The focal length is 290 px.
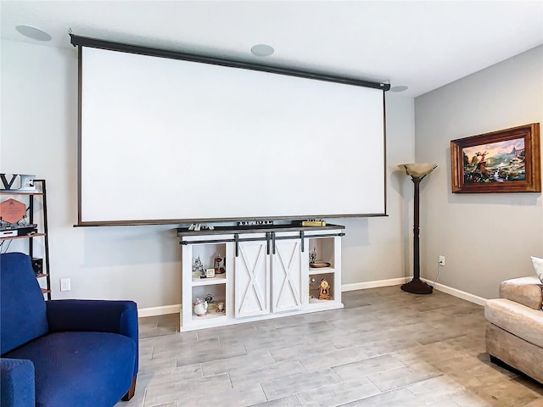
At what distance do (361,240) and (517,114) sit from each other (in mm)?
2179

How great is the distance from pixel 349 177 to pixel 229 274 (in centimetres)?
182

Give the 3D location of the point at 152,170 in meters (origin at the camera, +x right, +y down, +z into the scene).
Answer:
(-1.15, -0.32, 2.79)

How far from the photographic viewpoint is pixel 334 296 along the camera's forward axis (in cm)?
337

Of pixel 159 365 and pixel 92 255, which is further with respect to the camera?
pixel 92 255

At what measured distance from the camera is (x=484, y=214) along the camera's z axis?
334 cm

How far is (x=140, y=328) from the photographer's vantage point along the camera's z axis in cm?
283

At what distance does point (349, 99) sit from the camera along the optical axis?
137 inches

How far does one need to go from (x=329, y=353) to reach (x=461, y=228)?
8.03 ft

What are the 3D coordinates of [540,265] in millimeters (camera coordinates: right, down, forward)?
(1963, 456, 2113)

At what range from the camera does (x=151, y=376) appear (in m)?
2.06

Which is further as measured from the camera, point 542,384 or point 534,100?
point 534,100

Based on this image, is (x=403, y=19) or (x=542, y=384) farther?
(x=403, y=19)

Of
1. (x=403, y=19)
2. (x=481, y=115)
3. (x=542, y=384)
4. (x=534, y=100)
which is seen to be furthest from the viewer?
(x=481, y=115)

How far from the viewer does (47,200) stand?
2793 mm

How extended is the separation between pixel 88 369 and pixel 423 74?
4.12 m

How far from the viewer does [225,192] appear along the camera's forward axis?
3.02 m

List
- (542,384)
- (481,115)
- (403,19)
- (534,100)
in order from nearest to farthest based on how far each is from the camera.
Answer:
(542,384) → (403,19) → (534,100) → (481,115)

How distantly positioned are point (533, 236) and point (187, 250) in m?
3.42

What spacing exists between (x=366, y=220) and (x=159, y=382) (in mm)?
3088

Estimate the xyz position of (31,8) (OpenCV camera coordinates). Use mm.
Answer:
(-1848, -1501, 2229)

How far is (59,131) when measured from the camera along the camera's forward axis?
9.25 feet

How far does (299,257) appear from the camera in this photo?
3180 millimetres
